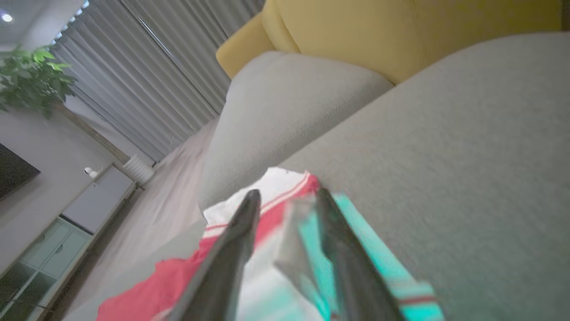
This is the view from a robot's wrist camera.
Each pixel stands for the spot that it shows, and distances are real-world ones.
Between point x=93, y=93 and point x=279, y=28, how far is it? Roughly is fine. 11 feet
Between point x=75, y=220 and point x=437, y=38, how far is it? Roughly is fine. 9 feet
Between point x=75, y=232 and point x=492, y=276, how far is it? Roughly is fine. 9 feet
Point x=419, y=88 vs point x=75, y=220, which is nearer the lens? point x=419, y=88
Find the depth of point x=75, y=232. Roughly is fine. 6 feet
How far from the camera would you say point x=279, y=28 is? Roughly is fine. 5 feet
Give the depth of point x=93, y=93 relative to the camera. Roughly is fine. 10 feet
